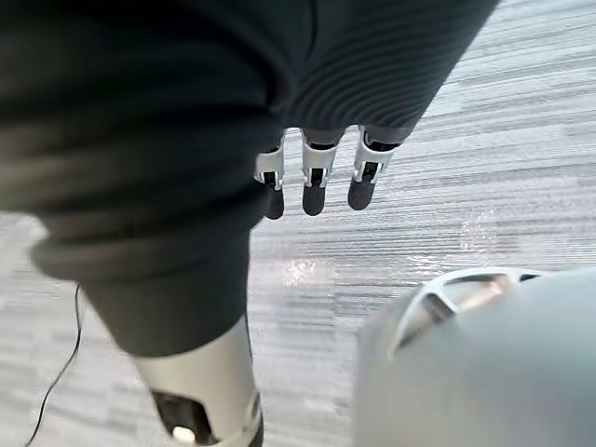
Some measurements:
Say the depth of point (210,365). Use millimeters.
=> 64
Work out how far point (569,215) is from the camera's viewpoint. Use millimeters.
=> 474
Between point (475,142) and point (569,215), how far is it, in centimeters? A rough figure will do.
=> 20
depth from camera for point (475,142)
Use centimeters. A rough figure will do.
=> 56
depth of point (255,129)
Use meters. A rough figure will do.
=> 0.06
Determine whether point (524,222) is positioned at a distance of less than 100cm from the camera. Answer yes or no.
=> yes
